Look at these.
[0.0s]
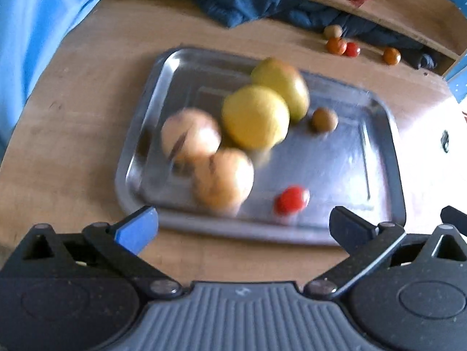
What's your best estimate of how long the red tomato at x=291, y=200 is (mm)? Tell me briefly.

About 37mm, I think.

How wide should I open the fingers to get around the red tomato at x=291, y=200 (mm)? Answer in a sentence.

I'd put it at 24mm.

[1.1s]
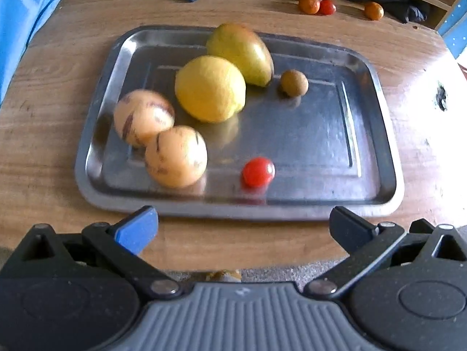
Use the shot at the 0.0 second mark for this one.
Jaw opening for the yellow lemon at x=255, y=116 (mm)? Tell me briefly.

Close to 62mm.

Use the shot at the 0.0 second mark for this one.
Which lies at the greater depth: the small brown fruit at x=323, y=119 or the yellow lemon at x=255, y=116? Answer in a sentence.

I think the small brown fruit.

